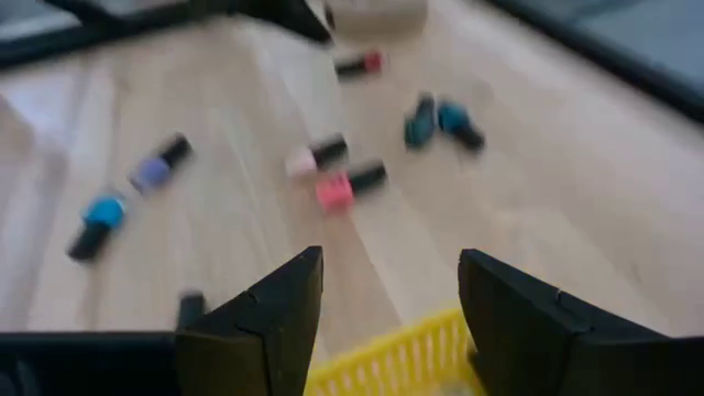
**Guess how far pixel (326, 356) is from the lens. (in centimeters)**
Roughly 20.7 cm

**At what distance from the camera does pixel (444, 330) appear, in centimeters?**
Roughly 16.3 cm

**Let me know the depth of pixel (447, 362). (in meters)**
Roughly 0.179 m

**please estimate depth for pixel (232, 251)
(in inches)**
Roughly 10.3 in

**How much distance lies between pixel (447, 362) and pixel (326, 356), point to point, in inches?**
Roughly 2.8 in

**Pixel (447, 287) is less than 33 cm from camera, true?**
Yes

